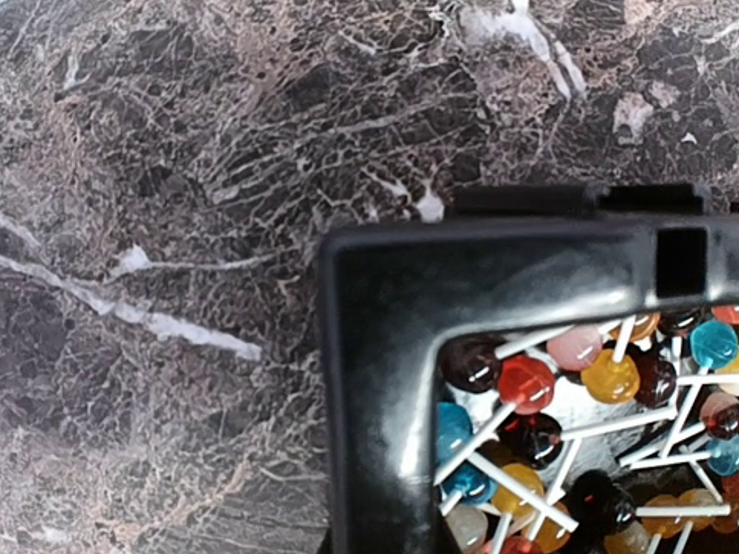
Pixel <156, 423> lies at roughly 13.5 cm from the camera.
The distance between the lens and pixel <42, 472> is 13.5 cm.
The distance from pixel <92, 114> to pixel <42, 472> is 10.9 cm.
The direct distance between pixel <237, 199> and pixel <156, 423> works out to 6.6 cm.
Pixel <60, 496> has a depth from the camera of 13.6 cm.
